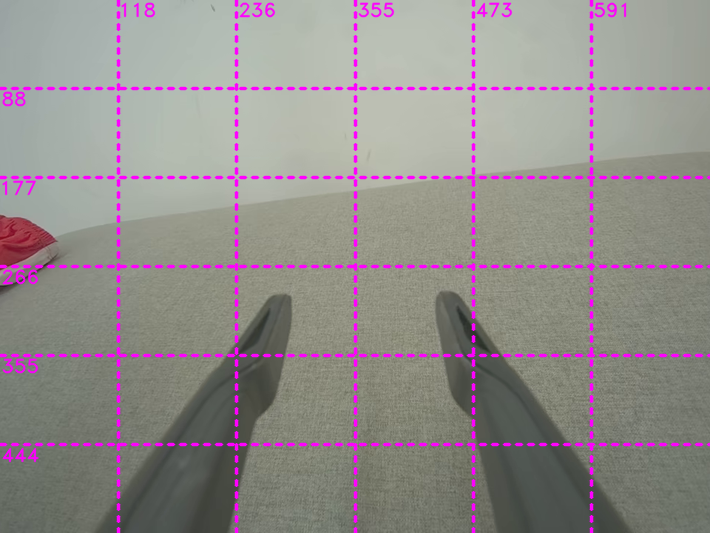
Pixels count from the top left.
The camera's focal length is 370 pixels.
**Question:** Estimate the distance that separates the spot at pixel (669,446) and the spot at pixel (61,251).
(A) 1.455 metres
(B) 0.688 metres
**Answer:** B

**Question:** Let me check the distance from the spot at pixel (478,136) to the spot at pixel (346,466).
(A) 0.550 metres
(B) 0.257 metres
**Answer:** A

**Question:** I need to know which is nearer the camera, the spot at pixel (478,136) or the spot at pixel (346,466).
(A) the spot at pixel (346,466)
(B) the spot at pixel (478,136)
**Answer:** A

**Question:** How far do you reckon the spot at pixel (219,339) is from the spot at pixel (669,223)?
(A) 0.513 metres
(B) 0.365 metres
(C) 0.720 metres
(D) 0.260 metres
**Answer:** B

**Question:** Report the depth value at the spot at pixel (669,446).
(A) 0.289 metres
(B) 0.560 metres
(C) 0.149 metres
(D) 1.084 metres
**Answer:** C

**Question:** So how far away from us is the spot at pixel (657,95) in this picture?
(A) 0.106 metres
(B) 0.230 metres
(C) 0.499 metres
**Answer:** C

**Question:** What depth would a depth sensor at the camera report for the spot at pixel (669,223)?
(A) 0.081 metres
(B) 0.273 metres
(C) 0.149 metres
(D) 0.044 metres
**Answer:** B

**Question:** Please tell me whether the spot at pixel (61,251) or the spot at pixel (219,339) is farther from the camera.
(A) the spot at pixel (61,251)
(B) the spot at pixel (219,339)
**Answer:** A

